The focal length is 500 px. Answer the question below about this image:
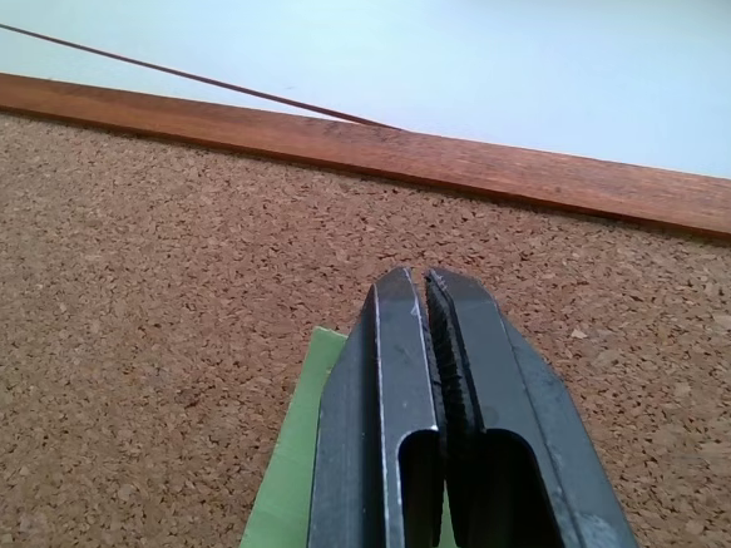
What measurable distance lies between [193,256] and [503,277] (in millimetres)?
83

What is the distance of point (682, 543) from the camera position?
0.088 m

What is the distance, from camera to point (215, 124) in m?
0.162

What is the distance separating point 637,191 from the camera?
126 mm

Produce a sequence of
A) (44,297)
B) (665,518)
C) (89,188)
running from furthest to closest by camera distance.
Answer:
1. (89,188)
2. (44,297)
3. (665,518)

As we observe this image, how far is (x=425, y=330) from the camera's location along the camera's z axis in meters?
0.075

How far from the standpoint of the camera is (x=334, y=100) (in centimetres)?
15.0

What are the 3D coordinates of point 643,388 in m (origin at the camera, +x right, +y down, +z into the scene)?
(0.057, 0.024, 0.102)

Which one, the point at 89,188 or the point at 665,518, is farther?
the point at 89,188

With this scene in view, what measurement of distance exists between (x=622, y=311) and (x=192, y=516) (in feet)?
0.337

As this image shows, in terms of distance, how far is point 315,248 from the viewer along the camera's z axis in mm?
133

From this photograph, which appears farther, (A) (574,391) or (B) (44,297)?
(B) (44,297)

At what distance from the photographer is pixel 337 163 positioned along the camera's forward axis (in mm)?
146

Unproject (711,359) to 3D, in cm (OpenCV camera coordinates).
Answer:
(7.2, 1.8, 10.4)

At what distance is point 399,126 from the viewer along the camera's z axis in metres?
0.139

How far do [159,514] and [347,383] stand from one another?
0.063 meters

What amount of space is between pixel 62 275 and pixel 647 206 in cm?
16.0

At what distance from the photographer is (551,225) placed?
12.7cm

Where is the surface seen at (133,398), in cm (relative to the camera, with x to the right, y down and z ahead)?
(-5.5, 3.0, 11.5)

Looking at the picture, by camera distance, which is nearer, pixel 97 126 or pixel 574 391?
pixel 574 391

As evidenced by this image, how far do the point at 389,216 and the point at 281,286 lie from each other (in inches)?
1.38

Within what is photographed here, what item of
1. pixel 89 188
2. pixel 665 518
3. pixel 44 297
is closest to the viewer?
pixel 665 518

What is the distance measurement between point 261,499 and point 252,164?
9.7cm
